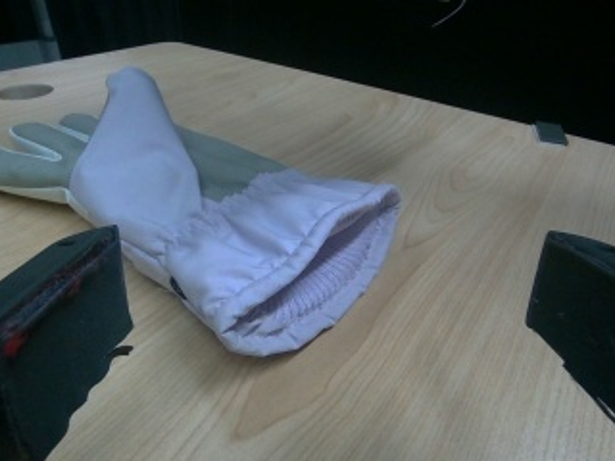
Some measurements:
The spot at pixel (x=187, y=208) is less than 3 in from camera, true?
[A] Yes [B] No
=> [B]
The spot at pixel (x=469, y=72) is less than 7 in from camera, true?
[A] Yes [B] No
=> [B]
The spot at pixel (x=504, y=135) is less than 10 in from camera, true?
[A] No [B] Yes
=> [A]
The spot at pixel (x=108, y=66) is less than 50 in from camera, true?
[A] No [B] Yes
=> [B]
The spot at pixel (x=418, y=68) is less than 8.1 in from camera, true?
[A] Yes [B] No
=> [B]
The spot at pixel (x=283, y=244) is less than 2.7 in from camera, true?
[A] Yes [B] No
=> [B]
